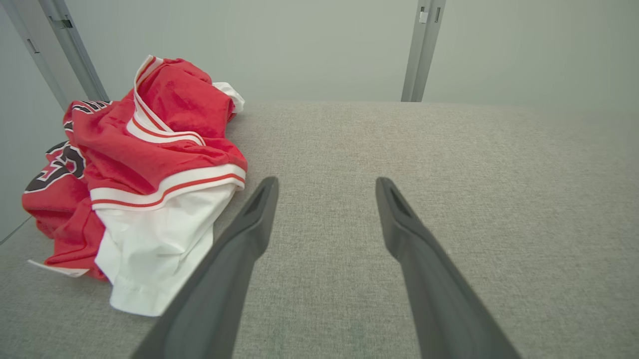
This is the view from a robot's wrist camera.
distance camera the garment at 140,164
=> Looking through the camera, the garment at 140,164 is about 0.197 m away.
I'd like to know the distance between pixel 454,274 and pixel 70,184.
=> The distance separating pixel 454,274 and pixel 70,184 is roughly 0.297 m.
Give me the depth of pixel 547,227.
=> Relative to the camera, pixel 547,227 sits at a depth of 0.204 m.
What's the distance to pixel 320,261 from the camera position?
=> The picture puts pixel 320,261 at a depth of 0.188 m.
